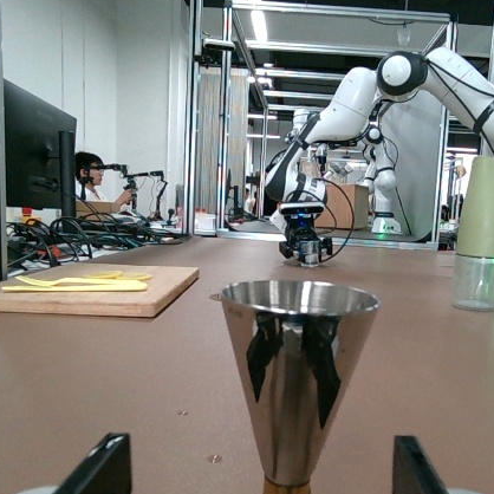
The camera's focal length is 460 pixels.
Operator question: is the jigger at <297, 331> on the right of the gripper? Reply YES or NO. YES
